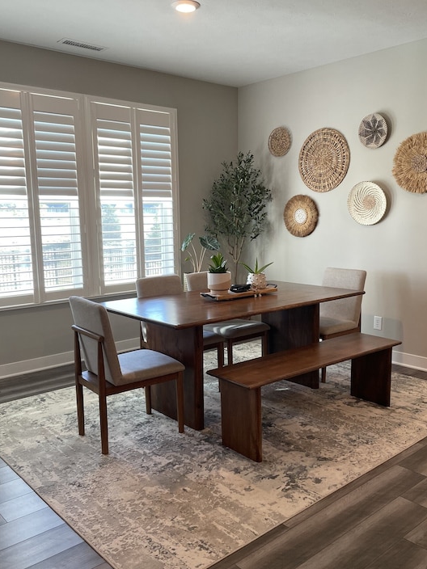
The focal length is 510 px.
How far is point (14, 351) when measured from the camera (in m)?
4.44

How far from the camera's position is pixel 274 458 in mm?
2837

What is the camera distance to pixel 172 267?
547cm

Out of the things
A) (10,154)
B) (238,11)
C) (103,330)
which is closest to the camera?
(103,330)

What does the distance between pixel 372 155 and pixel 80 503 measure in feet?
12.5

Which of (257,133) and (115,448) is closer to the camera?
(115,448)

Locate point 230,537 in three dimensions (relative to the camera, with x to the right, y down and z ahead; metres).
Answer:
(0.07, 1.09, 2.15)

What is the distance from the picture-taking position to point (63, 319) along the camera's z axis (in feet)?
15.5

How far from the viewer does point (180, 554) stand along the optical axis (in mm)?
2057

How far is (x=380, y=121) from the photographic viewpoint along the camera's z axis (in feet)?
14.9

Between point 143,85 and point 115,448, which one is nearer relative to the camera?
point 115,448

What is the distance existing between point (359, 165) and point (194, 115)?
74.2 inches

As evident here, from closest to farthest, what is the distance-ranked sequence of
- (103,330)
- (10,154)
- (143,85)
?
(103,330) → (10,154) → (143,85)

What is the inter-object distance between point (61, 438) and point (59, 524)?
0.91 m

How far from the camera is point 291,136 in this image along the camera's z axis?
17.6 ft

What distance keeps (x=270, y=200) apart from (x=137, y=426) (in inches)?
127

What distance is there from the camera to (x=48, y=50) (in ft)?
14.5

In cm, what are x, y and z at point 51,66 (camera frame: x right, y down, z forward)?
(-141, -190, 444)

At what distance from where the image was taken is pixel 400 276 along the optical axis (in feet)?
15.0

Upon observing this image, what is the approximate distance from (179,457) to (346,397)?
1.48 meters

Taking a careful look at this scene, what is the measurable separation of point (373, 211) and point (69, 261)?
284cm

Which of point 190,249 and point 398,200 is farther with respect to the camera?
point 190,249

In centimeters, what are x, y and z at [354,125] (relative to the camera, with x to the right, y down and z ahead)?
(133, -150, 479)
